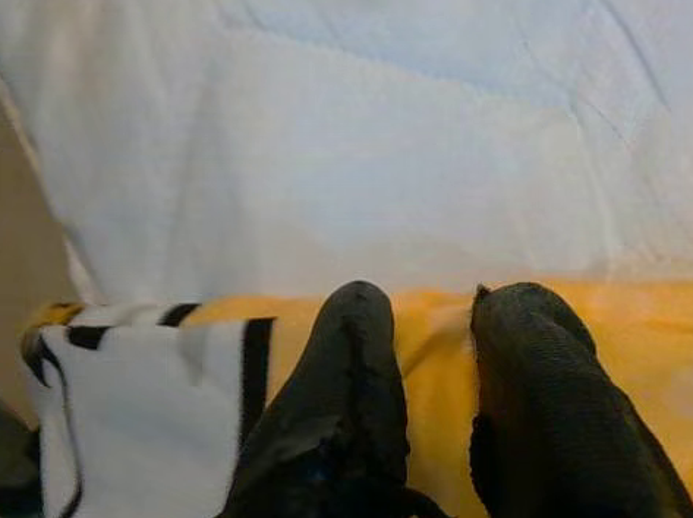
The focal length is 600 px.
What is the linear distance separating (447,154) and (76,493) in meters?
0.14

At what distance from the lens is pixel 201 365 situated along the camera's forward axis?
150 millimetres

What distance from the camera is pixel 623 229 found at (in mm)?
121

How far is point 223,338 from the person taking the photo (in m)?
0.15

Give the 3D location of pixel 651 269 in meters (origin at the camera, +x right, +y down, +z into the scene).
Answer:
(0.063, 0.002, 0.117)

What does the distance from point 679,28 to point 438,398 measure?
100 mm

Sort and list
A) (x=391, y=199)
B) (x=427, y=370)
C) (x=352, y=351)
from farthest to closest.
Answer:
(x=391, y=199) > (x=427, y=370) > (x=352, y=351)

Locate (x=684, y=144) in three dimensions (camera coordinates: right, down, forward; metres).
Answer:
(0.075, -0.025, 0.124)

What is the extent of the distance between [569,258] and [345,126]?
0.220 ft

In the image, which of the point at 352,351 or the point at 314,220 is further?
the point at 314,220

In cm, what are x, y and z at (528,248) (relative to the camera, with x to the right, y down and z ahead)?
(4.0, -0.2, 12.8)

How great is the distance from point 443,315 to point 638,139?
0.208 ft

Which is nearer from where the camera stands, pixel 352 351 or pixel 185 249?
pixel 352 351

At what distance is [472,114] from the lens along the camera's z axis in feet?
0.47

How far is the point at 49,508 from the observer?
170 millimetres

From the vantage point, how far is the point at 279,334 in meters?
0.14

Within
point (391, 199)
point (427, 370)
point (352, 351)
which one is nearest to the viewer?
point (352, 351)

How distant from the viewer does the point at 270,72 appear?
0.549 feet

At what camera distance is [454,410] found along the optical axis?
0.322 ft

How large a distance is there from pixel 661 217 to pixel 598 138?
0.077ft

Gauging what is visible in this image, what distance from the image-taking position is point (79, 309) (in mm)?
175

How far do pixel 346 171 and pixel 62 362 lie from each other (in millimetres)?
96

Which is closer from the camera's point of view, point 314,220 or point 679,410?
point 679,410
